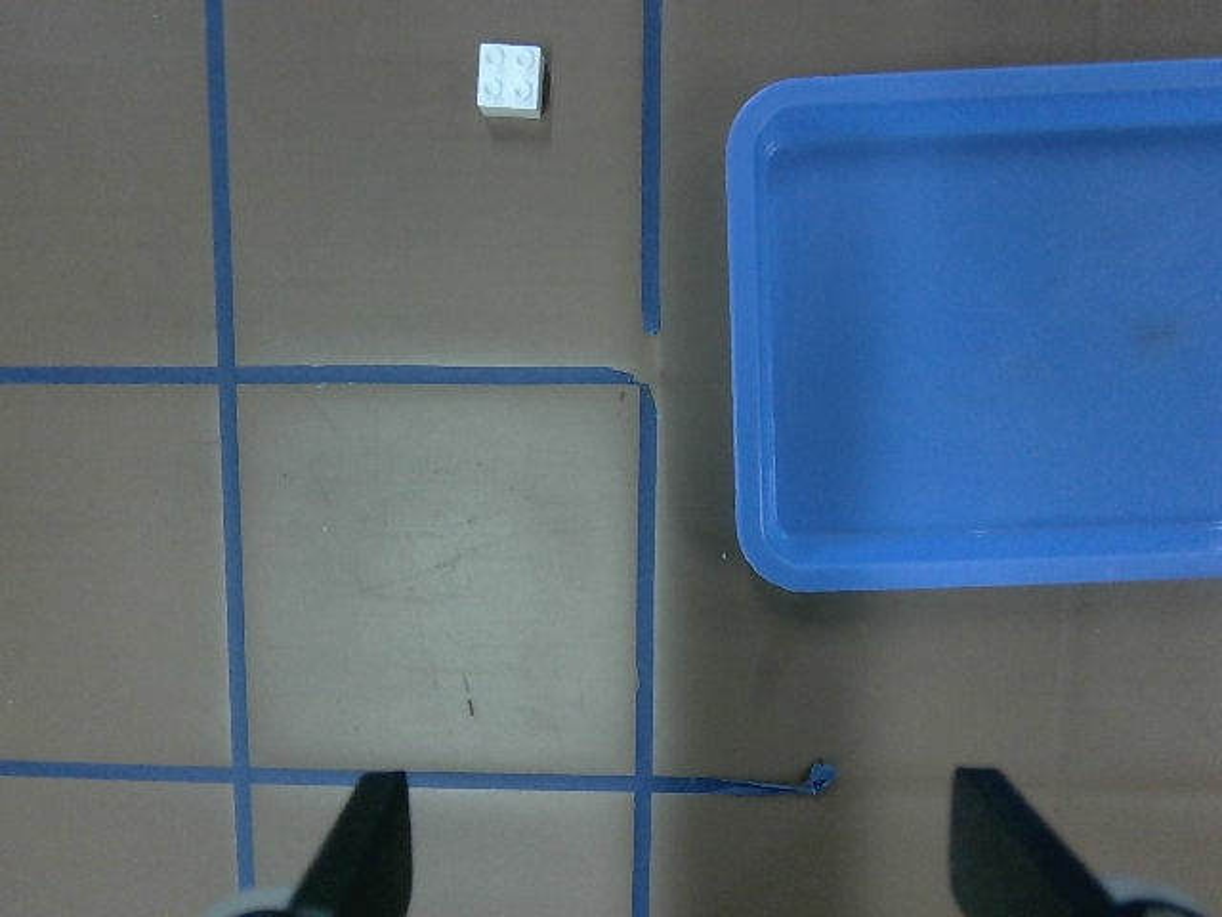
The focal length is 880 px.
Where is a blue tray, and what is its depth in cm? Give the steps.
Position in the image: (978, 253)
Opposite edges: (973, 71), (987, 583)
Apparent size = sqrt((987 - 973)^2 + (583 - 71)^2) = 512 px
Real size: about 26.2 cm
Distance from the camera = focal length * real size / apparent size = 880 * 26.2 / 512 = 45.0 cm
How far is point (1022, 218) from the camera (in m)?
0.477
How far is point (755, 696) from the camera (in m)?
0.512
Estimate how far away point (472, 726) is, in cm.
52.0
